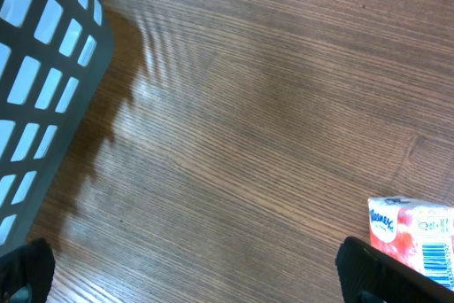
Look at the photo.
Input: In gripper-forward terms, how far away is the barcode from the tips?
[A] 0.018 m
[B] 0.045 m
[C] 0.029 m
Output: B
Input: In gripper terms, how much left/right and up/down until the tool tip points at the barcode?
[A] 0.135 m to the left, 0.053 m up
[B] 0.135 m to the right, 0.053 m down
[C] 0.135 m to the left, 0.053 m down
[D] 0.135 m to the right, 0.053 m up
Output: B
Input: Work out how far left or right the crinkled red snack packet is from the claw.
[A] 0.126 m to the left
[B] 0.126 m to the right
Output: B
